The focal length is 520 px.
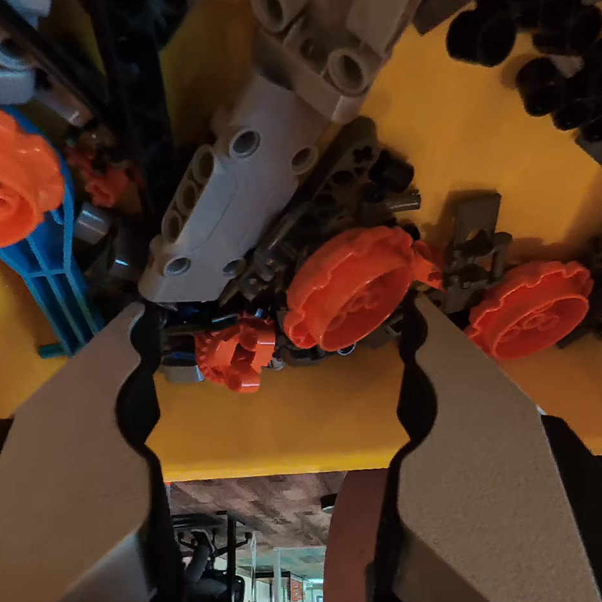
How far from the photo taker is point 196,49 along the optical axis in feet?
0.34

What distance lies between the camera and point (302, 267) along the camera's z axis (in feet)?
0.45

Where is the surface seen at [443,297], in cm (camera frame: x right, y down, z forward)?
(4.2, 0.0, 15.5)

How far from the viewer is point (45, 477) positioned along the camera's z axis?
0.249 feet

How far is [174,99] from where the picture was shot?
4.33 inches

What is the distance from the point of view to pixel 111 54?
0.280ft

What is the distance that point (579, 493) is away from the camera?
0.07m

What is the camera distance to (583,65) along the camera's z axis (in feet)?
0.34

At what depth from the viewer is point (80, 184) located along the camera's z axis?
0.415 ft

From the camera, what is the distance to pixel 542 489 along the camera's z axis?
0.08 meters
